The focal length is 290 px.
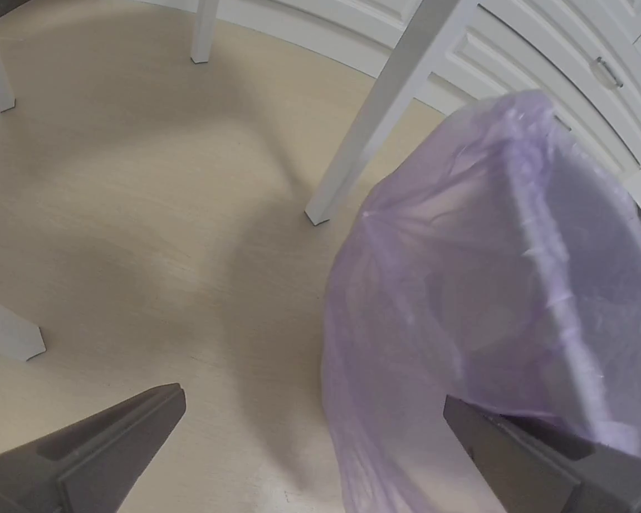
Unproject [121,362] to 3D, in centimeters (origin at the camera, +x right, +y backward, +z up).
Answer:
(-17.1, -21.0, -9.3)

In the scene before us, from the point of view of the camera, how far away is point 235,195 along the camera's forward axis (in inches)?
12.94

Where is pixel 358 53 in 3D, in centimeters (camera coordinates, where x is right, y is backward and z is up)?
(8.9, -56.8, 45.9)

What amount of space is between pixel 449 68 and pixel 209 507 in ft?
2.698

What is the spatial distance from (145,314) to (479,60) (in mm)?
759

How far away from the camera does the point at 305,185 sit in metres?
0.375

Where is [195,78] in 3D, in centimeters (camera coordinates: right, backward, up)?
(-20.2, -40.0, 29.0)

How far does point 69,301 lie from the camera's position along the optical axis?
0.211 metres

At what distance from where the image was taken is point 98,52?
35.4 cm

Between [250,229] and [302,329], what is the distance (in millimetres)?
124

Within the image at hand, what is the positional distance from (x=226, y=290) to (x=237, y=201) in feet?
0.359

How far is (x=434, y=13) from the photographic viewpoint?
0.144 m

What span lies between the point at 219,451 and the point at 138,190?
0.278 m

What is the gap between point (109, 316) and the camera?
22.2cm

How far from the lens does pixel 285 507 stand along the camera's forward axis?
20.3 centimetres

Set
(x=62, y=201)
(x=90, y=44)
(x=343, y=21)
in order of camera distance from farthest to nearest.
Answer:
1. (x=343, y=21)
2. (x=90, y=44)
3. (x=62, y=201)

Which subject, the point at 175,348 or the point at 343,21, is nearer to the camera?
the point at 175,348

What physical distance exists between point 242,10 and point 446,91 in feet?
1.668

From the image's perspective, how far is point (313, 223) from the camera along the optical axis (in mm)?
348

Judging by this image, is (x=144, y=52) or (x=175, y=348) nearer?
(x=175, y=348)

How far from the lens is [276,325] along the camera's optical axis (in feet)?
0.913

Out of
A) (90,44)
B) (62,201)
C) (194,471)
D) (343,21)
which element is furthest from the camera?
(343,21)

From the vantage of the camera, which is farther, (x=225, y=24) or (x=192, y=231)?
(x=225, y=24)
